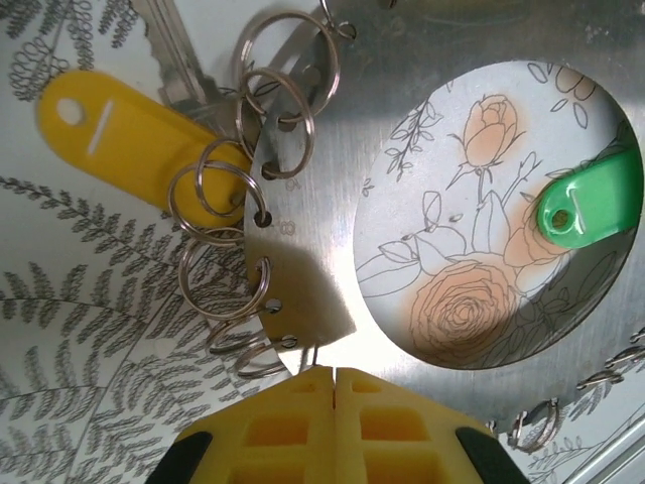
**If the gripper sweeps from the far right of the camera view to the far left, does it pass the green tag near (595, 204) after or before passing its current position?**
Before

**Is the statement 'the yellow-tagged key near (108, 130) is to the left of the gripper, as the camera sees it' true or false?**
True

**A gripper heading camera-right to come level with the yellow-tagged key near (108, 130) halts here. Which error is this, overshot or stopped short?**
Overshot

**Would turning the camera left swing it toward or away from the green tag near (595, 204)?**
Away from

